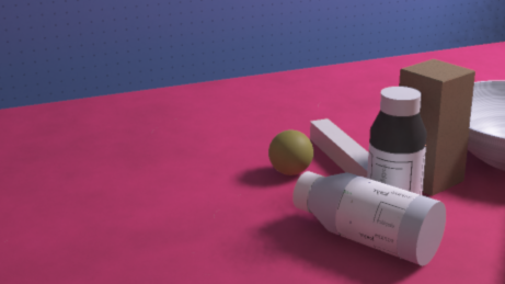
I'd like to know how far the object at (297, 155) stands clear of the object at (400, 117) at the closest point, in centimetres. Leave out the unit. 6
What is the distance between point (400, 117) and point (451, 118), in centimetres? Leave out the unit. 7
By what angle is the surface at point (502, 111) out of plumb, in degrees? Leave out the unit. 44
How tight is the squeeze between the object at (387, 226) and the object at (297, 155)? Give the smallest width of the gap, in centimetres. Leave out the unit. 5
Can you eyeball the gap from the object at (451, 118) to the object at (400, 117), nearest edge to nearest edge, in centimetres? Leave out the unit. 2
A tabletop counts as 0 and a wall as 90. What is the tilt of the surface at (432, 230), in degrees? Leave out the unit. 90
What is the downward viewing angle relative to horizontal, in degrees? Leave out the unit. 24
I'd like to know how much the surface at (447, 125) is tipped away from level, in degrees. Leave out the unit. 90
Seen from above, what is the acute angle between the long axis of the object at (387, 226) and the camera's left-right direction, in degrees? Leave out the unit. 38
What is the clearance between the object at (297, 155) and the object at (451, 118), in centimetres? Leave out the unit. 7
